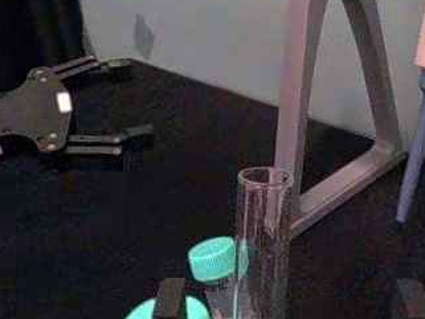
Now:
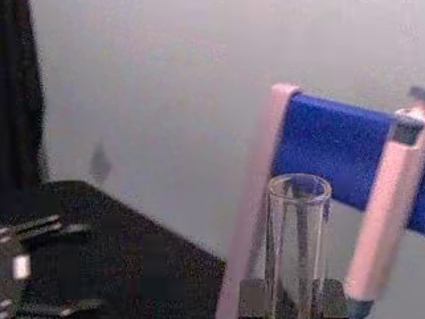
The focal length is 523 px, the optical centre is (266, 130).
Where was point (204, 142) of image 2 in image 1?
out of view
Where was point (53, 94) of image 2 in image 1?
out of view
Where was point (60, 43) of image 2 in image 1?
out of view
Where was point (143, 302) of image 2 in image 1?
[199, 150]
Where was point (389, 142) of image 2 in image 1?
out of view
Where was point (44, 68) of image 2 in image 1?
out of view
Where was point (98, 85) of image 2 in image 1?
out of view
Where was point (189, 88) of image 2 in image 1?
out of view
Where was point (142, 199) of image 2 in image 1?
[187, 62]
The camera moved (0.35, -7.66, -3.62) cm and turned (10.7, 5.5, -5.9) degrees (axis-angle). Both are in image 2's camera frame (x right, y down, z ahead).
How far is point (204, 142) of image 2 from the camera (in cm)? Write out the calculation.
In image 1: out of view, so can't triangulate
Depth by eye ≈ 66.7 cm
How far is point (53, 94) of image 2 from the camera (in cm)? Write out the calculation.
In image 1: out of view, so can't triangulate
Depth by eye ≈ 93.5 cm
